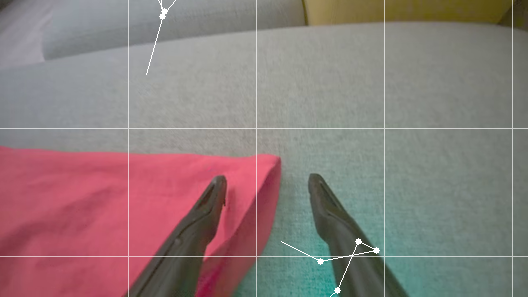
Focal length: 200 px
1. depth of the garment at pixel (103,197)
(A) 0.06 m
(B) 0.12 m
(B)
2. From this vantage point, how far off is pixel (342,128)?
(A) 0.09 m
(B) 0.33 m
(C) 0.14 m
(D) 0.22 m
(C)
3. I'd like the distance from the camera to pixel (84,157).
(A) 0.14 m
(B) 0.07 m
(A)
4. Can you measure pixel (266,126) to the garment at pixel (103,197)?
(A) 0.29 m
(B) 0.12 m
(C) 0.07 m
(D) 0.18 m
(B)
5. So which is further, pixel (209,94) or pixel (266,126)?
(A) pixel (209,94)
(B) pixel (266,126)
(A)
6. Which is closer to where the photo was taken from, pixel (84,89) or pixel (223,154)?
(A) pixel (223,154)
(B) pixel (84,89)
(A)
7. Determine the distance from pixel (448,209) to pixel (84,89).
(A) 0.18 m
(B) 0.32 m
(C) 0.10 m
(B)
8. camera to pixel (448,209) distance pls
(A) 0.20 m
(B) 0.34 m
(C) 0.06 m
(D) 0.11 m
(D)
